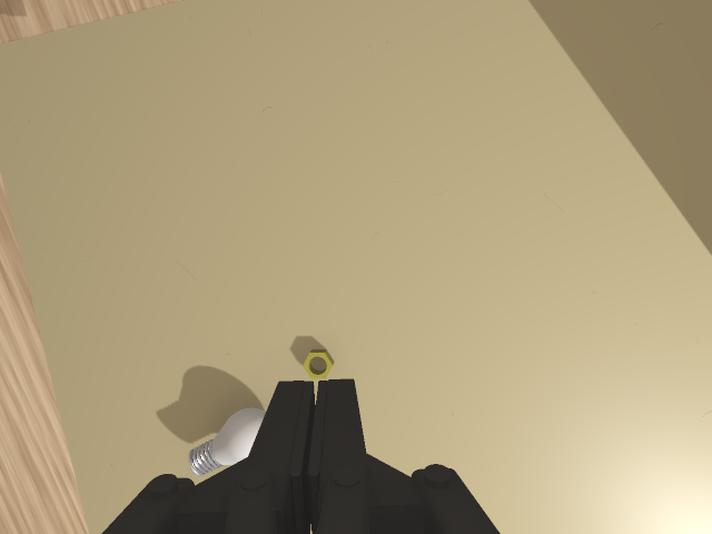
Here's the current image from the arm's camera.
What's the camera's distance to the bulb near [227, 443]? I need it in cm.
23.1 cm
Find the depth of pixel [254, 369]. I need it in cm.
25.2 cm
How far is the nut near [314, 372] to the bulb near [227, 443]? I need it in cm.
5.1 cm
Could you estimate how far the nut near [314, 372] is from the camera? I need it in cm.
24.5 cm
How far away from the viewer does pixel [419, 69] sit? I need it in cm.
23.1 cm
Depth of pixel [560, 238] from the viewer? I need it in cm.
23.4 cm
